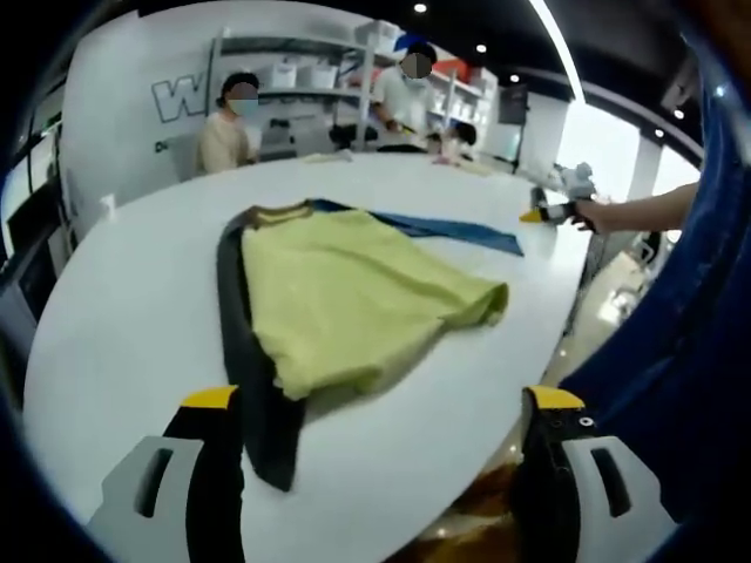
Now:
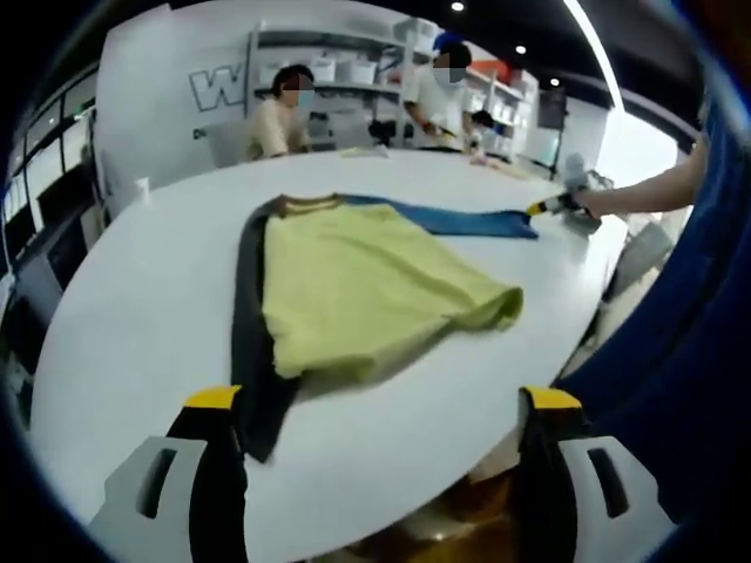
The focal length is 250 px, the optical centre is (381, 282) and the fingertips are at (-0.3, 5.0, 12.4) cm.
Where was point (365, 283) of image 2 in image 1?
[353, 291]
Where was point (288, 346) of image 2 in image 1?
[289, 366]
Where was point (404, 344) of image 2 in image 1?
[406, 349]
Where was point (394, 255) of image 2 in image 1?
[377, 260]
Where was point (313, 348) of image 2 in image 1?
[316, 365]
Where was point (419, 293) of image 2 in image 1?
[409, 297]
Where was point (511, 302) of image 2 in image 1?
[498, 297]
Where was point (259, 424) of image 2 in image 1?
[275, 454]
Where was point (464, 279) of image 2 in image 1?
[450, 280]
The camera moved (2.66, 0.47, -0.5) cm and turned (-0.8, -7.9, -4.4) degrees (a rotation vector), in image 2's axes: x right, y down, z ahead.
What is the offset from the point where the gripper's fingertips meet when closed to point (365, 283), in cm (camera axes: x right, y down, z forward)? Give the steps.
Match in image 1: (353, 291)
Lens distortion: small
Corrected for the turn = (353, 291) rotated by (0.8, 7.9, 4.4) degrees = (387, 287)
Disparity in x = 387 - 365 = 22 px
Pixels from centre = 387 - 381 = 6 px
Depth = (focal length * move right - pixels from centre * move ahead) / disparity = (250 * 2.66 - 6 * (-0.5)) / 22 = (665 - (-3)) / 22 = 668 / 22 = 30.4 cm
Right of the camera = (x - centre x) * depth / focal length = (365 - 381) * 30.4 / 250 = -1.9 cm
Down from the camera = (y - centre y) * depth / focal length = (283 - 282) * 30.4 / 250 = 0.1 cm
Offset = (right, down, depth) - fingertips = (-1.9, 0.1, 30.4) - (-0.3, 5.0, 12.4) = (-1.6, -4.9, 18.0) cm
If I closed now, would that point be between the fingertips? no
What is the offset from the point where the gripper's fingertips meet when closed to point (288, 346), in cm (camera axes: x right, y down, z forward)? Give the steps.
Match in image 1: (289, 366)
Lens distortion: small
Corrected for the turn = (289, 366) rotated by (0.8, 7.9, 4.4) degrees = (321, 353)
Disparity in x = 321 - 288 = 33 px
Pixels from centre = 321 - 381 = -60 px
Depth = (focal length * move right - pixels from centre * move ahead) / disparity = (250 * 2.66 - (-60) * (-0.5)) / 33 = (665 - 30) / 33 = 635 / 33 = 19.2 cm
Right of the camera ~ -7.7 cm
Down from the camera ~ 5.3 cm
Offset = (right, down, depth) - fingertips = (-7.7, 5.3, 19.2) - (-0.3, 5.0, 12.4) = (-7.4, 0.3, 6.8) cm
If I closed now, would that point be between the fingertips? no
